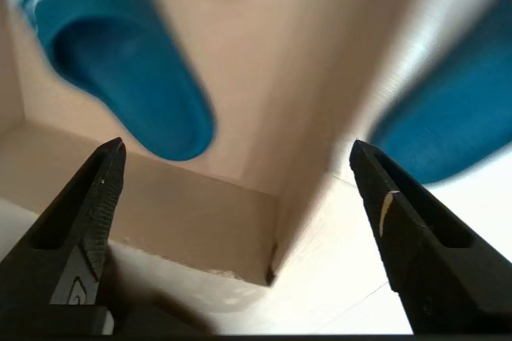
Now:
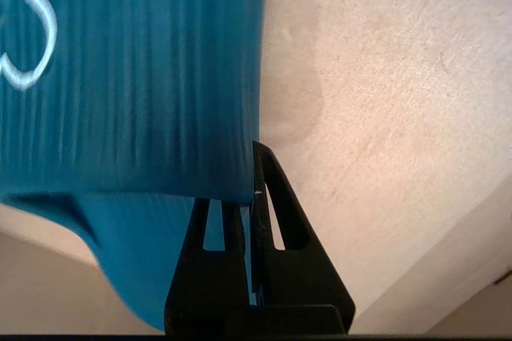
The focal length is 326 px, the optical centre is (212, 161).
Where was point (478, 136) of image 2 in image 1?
[257, 9]
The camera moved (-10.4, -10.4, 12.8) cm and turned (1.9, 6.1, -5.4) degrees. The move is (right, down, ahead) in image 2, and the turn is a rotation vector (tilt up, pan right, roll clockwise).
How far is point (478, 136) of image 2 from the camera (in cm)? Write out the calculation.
In image 1: (257, 9)
Lens distortion: small
Corrected for the turn = (257, 9) rotated by (-1.9, -6.1, 5.4) degrees = (235, 27)
Shift in x = 235 - 478 = -243 px
Pixels from centre = 235 - 212 = 23 px
Depth = (focal length * move right - pixels from centre * move ahead) / shift = (326 * (-10.4) - 23 * 12.8) / (-243) = (-3390.4 - 294.4) / (-243) = -3684.8 / (-243) = 15.2 cm
